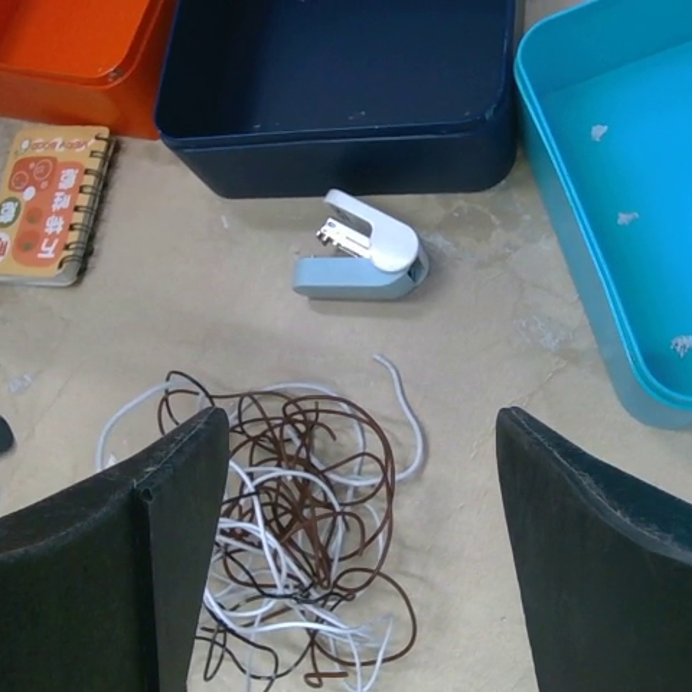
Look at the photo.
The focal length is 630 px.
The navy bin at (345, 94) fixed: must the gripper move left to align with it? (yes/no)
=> yes
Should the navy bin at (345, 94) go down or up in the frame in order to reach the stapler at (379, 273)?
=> down
